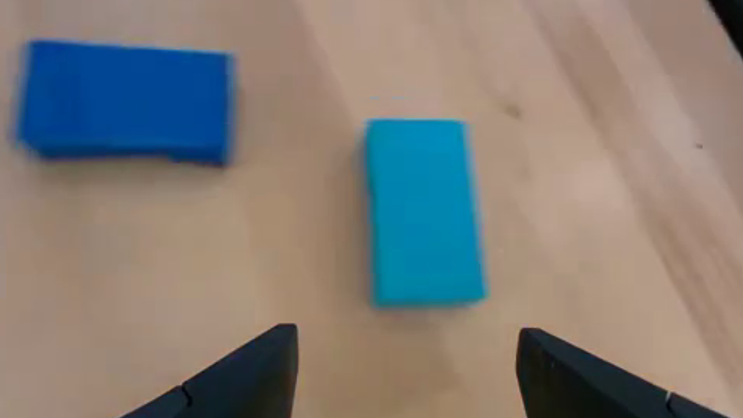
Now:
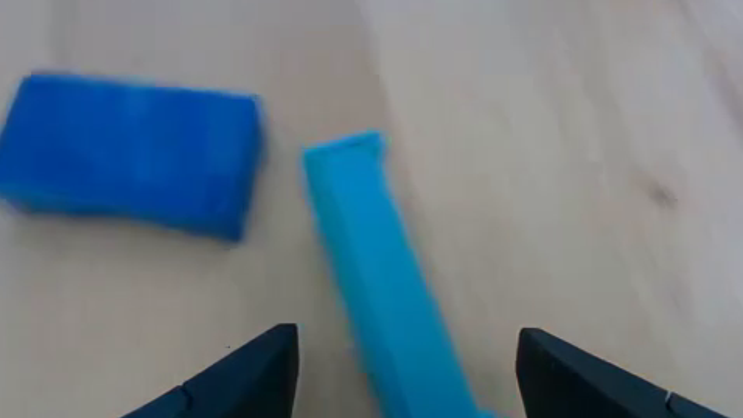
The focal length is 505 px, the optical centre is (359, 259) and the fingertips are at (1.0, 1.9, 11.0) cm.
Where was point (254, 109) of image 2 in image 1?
[227, 65]
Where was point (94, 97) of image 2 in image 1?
[96, 61]
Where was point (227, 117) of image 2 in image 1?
[208, 74]
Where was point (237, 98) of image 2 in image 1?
[213, 58]
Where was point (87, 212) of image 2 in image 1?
[104, 156]
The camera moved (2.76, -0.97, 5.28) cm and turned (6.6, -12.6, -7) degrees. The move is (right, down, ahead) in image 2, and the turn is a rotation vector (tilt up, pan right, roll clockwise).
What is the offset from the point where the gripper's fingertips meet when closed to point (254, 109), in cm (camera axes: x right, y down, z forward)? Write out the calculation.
In image 1: (227, 65)
Lens distortion: small
Corrected for the turn = (227, 65) rotated by (-6.6, 12.6, 7) degrees = (363, 126)
Shift in x = 363 − 254 = 109 px
Pixels from centre = 363 − 359 = 4 px
Depth = (focal length × move right − pixels from centre × move ahead) ÷ shift = (505 × 2.76 − 4 × 5.28) ÷ 109 = (1393.8 − 21.12) ÷ 109 = 1372.68 ÷ 109 = 12.6 cm
Right of the camera = (x − centre x) × depth ÷ focal length = (254 − 359) × 12.6 ÷ 505 = -2.6 cm
Down from the camera = (y − centre y) × depth ÷ focal length = (109 − 259) × 12.6 ÷ 505 = -3.7 cm
Offset = (right, down, depth) − fingertips = (-2.6, -3.7, 12.6) − (1.0, 1.9, 11.0) = (-3.6, -5.6, 1.6) cm
Would closing now pinch that exact spot? no
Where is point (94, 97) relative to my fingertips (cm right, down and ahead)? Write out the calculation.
In image 1: (96, 61)
Lens distortion: small
Corrected for the turn = (96, 61) rotated by (-6.6, 12.6, 7) degrees = (250, 117)
Shift in x = 250 − 94 = 156 px
Pixels from centre = 250 − 359 = -109 px
Depth = (focal length × move right − pixels from centre × move ahead) ÷ shift = (505 × 2.76 − (-109) × 5.28) ÷ 156 = (1393.8 − (-575.52)) ÷ 156 = 1969.32 ÷ 156 = 12.6 cm
Right of the camera = (x − centre x) × depth ÷ focal length = (94 − 359) × 12.6 ÷ 505 = -6.6 cm
Down from the camera = (y − centre y) × depth ÷ focal length = (97 − 259) × 12.6 ÷ 505 = -4.0 cm
Offset = (right, down, depth) − fingertips = (-6.6, -4.0, 12.6) − (1.0, 1.9, 11.0) = (-7.6, -5.9, 1.6) cm
Would closing now pinch that exact spot? no
